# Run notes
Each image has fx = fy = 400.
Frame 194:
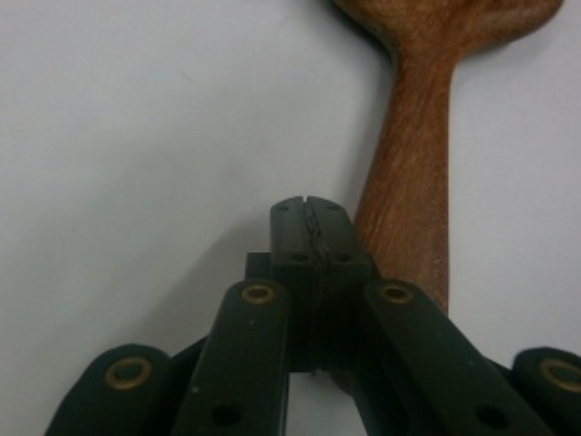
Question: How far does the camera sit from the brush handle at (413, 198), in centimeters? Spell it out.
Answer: Ten centimetres

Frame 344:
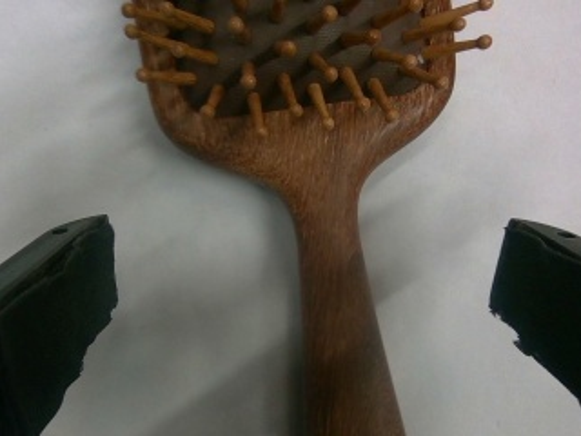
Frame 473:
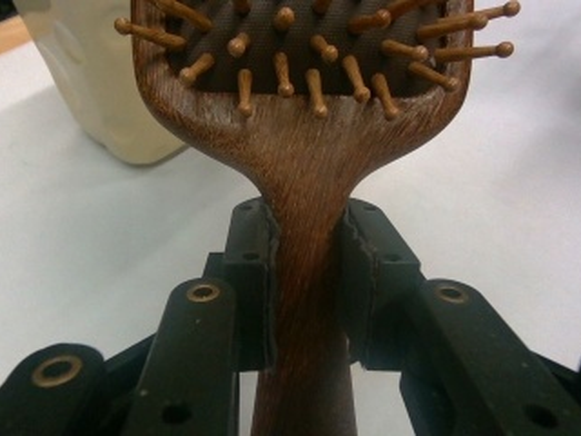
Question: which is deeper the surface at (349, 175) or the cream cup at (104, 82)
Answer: The cream cup at (104, 82)

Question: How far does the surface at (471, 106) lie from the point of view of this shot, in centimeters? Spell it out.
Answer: Twenty-eight centimetres

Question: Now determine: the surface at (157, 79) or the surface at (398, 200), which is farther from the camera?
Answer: The surface at (398, 200)

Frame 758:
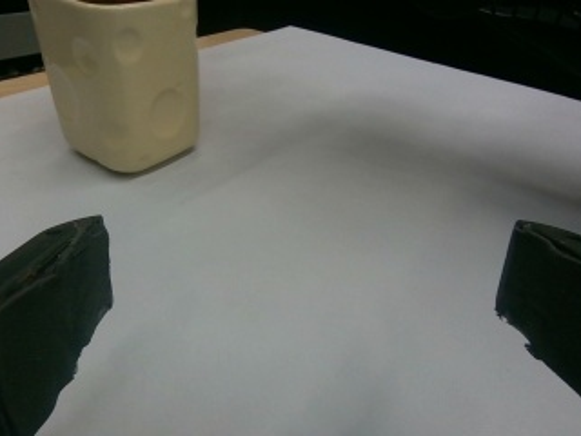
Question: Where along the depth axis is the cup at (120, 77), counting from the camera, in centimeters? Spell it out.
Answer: Twenty-three centimetres

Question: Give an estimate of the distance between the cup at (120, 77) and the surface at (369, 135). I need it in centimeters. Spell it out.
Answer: Twenty-three centimetres

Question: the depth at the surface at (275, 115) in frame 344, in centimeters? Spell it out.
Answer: Nine centimetres

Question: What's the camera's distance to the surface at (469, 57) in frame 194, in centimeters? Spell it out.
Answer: Fourteen centimetres

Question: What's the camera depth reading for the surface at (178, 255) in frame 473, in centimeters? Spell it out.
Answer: Twenty centimetres

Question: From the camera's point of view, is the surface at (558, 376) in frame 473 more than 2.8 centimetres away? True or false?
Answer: True

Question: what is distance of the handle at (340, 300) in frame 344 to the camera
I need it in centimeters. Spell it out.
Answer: Nine centimetres

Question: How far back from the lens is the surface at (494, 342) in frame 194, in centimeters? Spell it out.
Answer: Twelve centimetres

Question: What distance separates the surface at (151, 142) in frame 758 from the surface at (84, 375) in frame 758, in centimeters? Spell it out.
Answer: Sixteen centimetres

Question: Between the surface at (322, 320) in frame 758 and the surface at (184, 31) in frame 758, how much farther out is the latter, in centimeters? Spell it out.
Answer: Five centimetres

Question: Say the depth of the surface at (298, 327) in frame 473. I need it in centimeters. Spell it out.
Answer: Nine centimetres

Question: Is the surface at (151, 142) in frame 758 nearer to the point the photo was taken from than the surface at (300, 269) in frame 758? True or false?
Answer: False

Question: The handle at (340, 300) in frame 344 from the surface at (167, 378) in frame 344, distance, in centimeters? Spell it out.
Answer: Six centimetres

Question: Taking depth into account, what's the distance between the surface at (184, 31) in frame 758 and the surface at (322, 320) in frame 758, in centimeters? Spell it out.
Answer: Twenty centimetres

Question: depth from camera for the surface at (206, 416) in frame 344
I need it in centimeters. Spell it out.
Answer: Twelve centimetres

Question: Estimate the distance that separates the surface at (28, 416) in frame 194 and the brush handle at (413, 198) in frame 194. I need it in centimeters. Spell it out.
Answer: Twelve centimetres

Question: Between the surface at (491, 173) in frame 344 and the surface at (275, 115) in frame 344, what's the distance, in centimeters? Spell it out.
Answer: Eight centimetres

